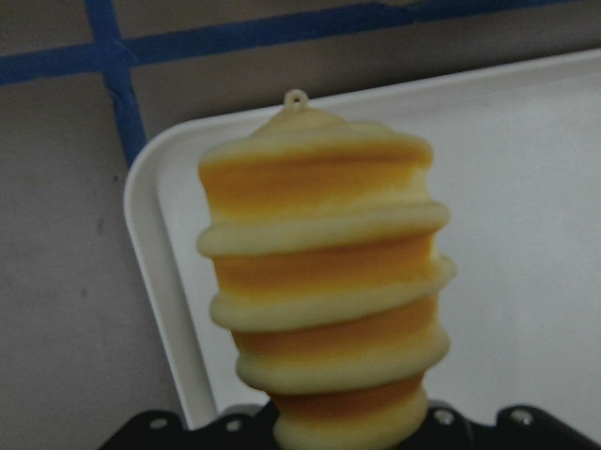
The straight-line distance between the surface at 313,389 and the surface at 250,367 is 1.6 centimetres.
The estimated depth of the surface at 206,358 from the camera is 19.6 centimetres.
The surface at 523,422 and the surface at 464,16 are 14.3 centimetres apart.
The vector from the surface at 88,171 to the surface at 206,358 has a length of 9.5 centimetres.
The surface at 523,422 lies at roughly 10.6 centimetres from the camera.
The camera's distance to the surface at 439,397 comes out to 21.1 centimetres.
